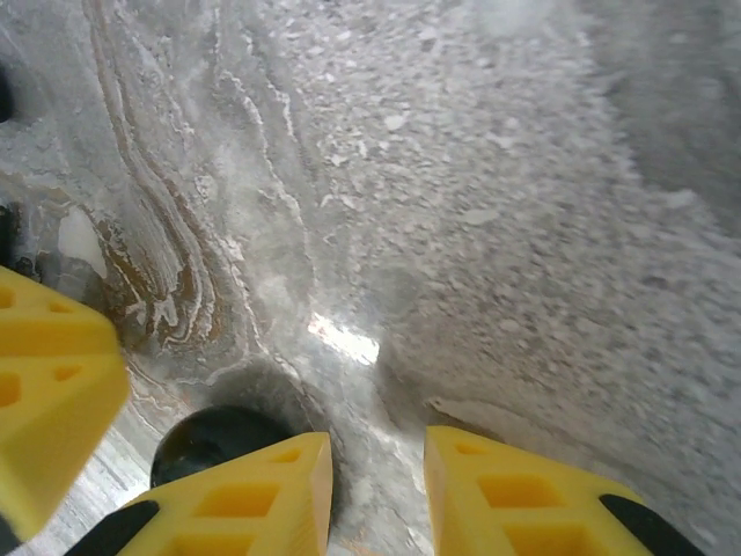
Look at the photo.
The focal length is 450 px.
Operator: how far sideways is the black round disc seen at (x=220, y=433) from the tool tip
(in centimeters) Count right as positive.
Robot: -3.6
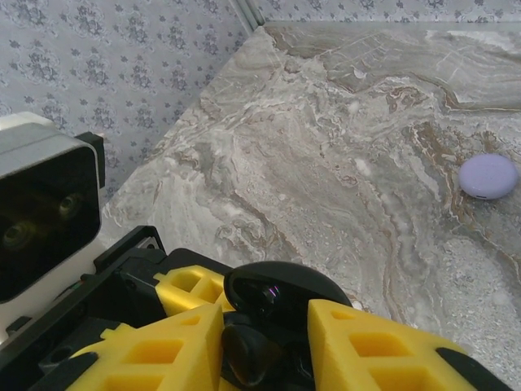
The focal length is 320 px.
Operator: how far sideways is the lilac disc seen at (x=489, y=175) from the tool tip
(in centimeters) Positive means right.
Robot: +22.6
